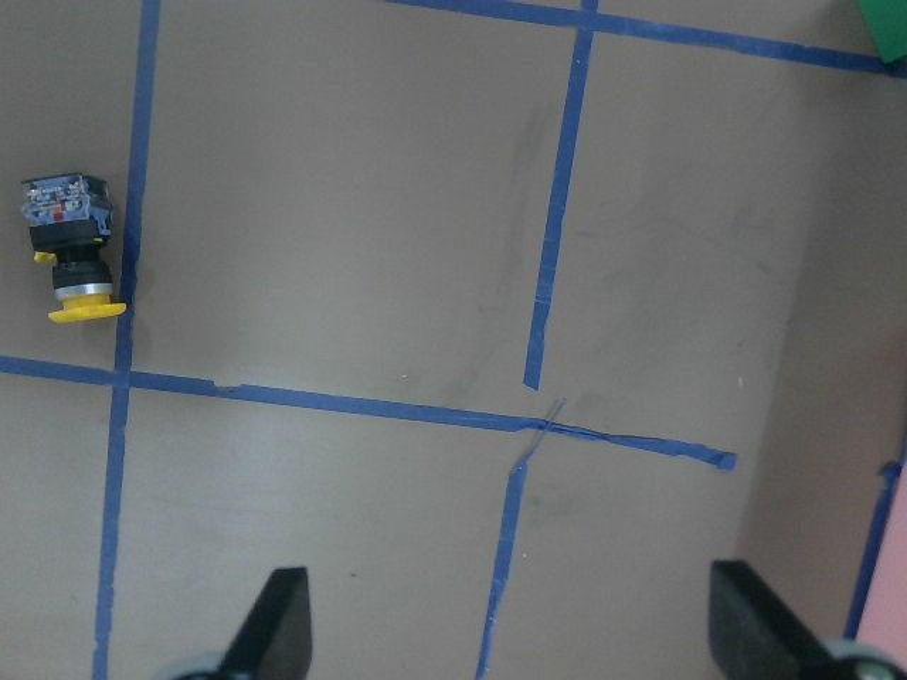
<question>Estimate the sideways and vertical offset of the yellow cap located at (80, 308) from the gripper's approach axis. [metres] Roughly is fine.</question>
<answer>It's 0.22 metres to the left and 0.06 metres up in the gripper's frame.</answer>
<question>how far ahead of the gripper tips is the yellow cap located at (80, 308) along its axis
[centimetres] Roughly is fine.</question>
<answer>Something like 20 centimetres.</answer>
